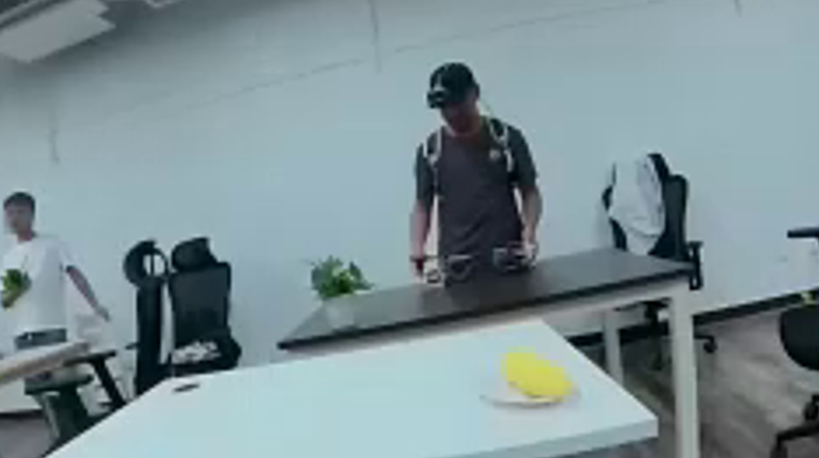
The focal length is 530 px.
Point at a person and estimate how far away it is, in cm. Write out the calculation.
Pixel: (463, 190)
Edge pixels: (414, 170), (536, 177)
Apparent size = sqrt((536 - 414)^2 + (177 - 170)^2) = 122 px
Actual size: about 52.2 cm
Distance from the camera = focal length * actual size / apparent size = 530 * 52.2 / 122 = 226.8 cm
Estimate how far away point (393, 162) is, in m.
3.522
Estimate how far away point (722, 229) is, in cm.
307.9
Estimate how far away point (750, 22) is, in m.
2.892
